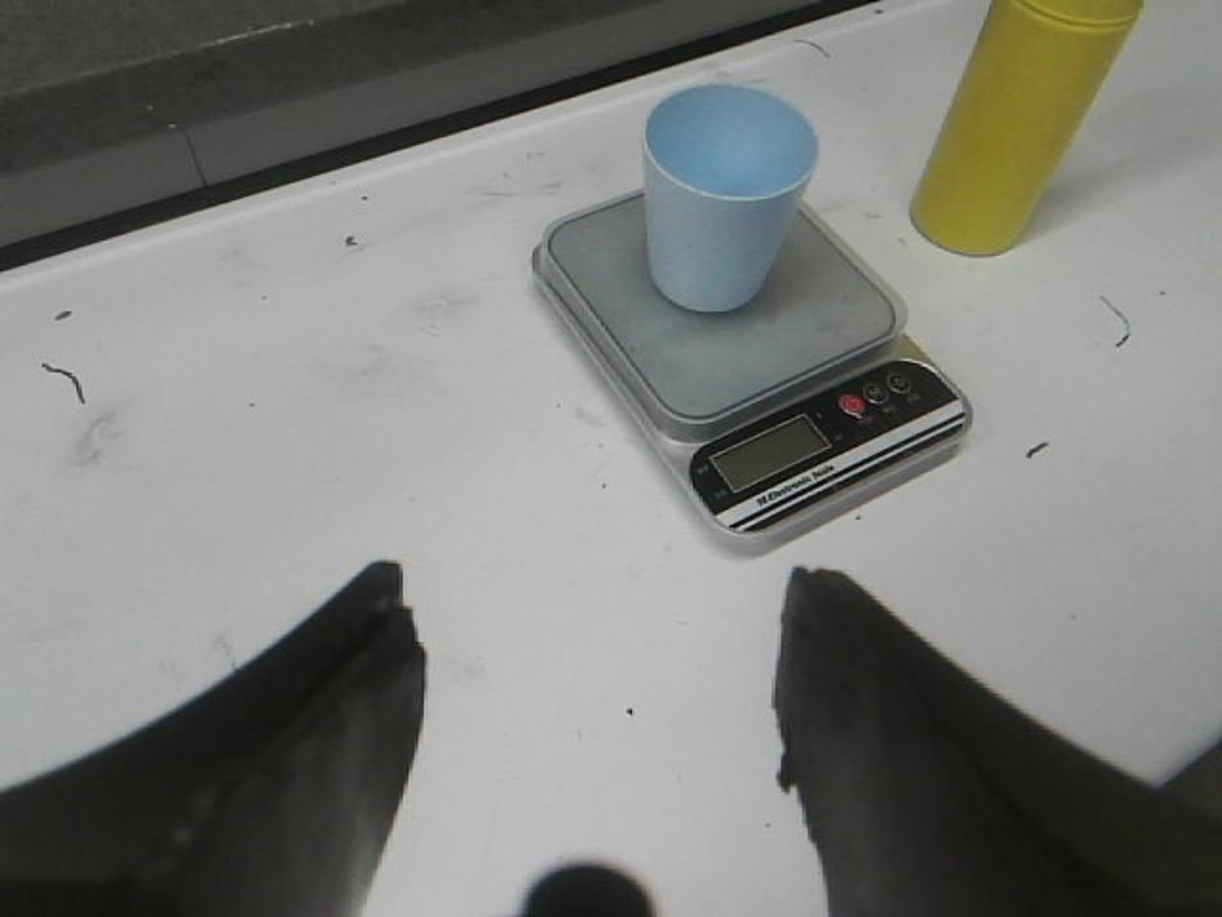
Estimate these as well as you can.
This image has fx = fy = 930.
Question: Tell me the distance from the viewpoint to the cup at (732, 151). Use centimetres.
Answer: 43.5 centimetres from the camera.

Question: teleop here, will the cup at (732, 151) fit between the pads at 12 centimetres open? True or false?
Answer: true

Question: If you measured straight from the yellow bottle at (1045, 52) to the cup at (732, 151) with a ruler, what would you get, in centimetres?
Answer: About 15.1 centimetres apart.

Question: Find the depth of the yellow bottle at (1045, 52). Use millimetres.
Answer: About 436 millimetres.

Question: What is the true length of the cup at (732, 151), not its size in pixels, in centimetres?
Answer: Probably 9.9 centimetres.

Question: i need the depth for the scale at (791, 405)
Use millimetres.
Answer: I'd estimate 438 millimetres.

